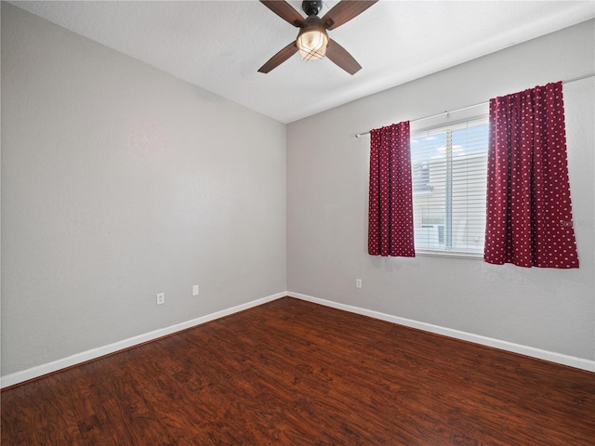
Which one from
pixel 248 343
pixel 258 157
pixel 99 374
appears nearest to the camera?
pixel 99 374

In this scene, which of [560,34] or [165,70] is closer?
[560,34]

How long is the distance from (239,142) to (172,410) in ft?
9.49

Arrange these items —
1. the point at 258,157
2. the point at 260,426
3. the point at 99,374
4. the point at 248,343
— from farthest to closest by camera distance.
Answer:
the point at 258,157 → the point at 248,343 → the point at 99,374 → the point at 260,426

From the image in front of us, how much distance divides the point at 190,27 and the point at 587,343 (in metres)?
4.02

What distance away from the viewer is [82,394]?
5.81 ft

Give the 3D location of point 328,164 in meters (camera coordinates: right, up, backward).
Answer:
(0.44, 0.82, -3.61)

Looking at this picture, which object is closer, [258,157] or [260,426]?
[260,426]

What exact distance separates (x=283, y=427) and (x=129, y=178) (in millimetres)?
2402

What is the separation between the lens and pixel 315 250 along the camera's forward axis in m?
3.75

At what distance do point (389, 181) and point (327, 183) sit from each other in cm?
91

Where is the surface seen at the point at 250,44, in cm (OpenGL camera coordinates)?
(-41, 157, -226)

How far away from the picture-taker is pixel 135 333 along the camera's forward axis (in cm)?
248

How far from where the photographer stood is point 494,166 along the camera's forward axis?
2.33 m

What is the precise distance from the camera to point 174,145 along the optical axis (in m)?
2.78

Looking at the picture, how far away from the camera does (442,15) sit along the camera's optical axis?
6.44ft

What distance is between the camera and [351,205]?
11.1 feet

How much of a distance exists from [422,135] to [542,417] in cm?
251

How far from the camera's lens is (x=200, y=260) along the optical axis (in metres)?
3.01

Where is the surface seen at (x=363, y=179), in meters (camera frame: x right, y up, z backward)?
(0.84, 0.55, -3.28)

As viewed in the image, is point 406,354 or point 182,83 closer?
point 406,354

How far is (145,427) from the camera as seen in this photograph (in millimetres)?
1479

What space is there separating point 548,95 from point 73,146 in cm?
390
